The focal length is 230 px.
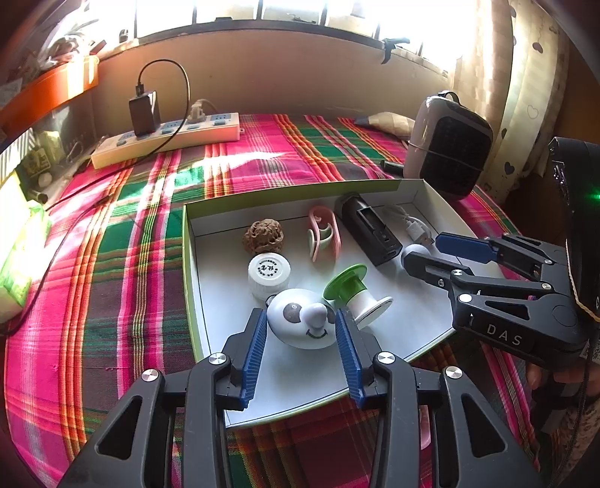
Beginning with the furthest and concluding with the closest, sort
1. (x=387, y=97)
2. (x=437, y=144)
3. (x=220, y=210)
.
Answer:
(x=387, y=97)
(x=437, y=144)
(x=220, y=210)

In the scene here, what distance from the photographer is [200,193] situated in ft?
0.702

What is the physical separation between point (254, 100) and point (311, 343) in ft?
1.671

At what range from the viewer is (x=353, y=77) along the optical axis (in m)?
0.420

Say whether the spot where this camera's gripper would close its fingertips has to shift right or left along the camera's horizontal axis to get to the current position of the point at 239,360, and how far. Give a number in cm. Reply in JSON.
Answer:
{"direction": "left", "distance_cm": 2.2}

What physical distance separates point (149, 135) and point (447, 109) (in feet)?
1.331

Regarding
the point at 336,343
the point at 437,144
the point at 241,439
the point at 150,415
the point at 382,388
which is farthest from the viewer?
the point at 437,144

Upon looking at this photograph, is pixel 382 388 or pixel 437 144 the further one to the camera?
pixel 437 144

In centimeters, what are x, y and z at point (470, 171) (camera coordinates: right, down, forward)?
(22.5, -11.1, 23.1)

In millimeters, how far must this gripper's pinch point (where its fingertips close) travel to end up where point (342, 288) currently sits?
31

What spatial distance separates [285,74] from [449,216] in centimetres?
44.7

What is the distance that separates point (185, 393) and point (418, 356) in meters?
0.114

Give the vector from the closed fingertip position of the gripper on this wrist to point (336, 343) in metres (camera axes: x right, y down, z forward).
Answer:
(0.023, 0.020, 0.006)

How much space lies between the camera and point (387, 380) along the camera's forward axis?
6.9 cm

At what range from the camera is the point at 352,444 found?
3.83 inches

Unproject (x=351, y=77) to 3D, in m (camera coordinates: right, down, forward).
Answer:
(0.123, -0.422, 0.419)

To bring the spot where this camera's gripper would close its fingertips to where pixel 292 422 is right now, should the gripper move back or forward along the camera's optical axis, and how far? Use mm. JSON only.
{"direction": "back", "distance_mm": 27}

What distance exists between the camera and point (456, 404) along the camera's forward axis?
0.048 meters

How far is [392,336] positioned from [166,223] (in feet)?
0.681

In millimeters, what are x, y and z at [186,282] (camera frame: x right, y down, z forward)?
(-60, 14, 111)

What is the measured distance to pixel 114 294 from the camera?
13.4 centimetres

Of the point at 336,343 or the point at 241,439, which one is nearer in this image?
the point at 241,439

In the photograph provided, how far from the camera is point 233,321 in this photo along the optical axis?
13.7 cm

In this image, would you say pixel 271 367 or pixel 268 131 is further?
pixel 268 131

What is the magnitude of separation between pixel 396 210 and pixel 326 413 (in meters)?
0.195

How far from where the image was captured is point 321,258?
0.178 m

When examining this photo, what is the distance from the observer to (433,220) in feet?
0.729
